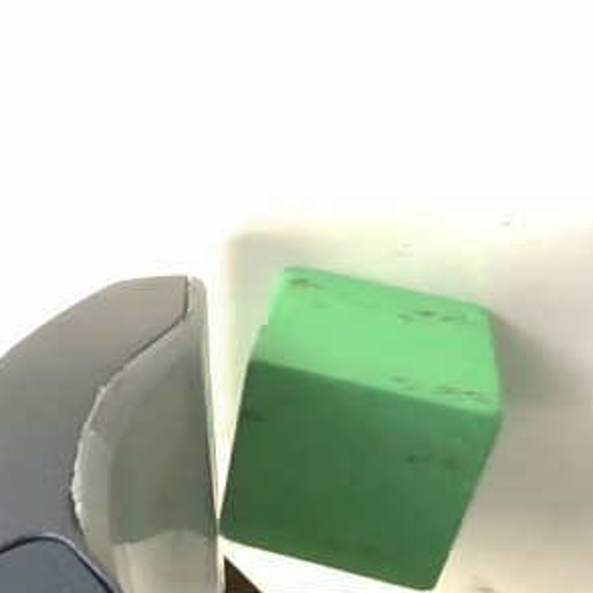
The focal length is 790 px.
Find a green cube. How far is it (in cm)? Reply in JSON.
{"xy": [372, 406], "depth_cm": 12.2}
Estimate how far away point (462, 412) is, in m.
0.119
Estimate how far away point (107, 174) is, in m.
0.158
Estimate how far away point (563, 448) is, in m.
0.162
